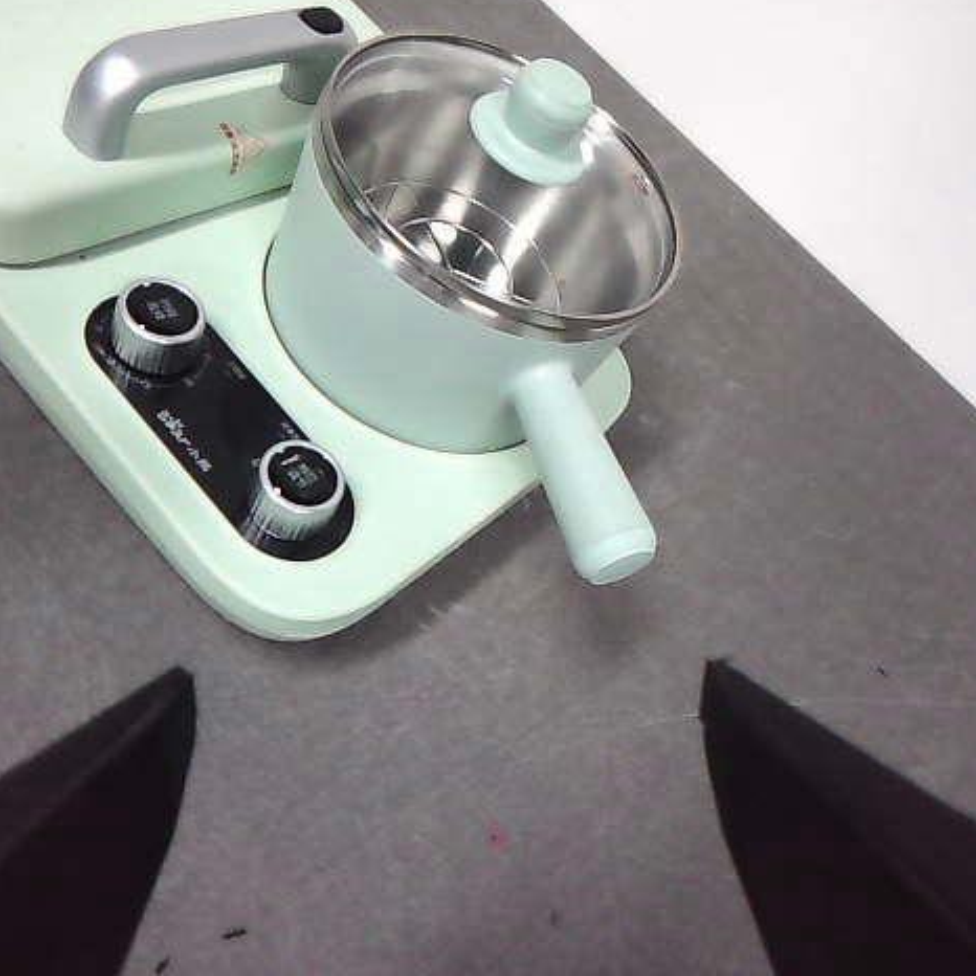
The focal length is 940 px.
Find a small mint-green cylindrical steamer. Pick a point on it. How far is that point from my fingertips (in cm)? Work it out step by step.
Where the fingertips would meet: pixel (455, 696), depth ≈ 12.3 cm
Small mint-green cylindrical steamer: pixel (537, 210), depth ≈ 40.5 cm
Forward = object depth − fingertip depth = 40.5 − 12.3 = 28.2 cm
Right of the fingertips ≈ 3.7 cm
Down from the fingertips ≈ -14.1 cm
Total distance = √(forward² + right² + down²) = √(28.2² + 3.7² + (-14.1)²) = 31.7 cm
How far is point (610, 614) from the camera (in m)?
0.46
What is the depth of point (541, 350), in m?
0.35
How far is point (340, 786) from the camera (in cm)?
36.5
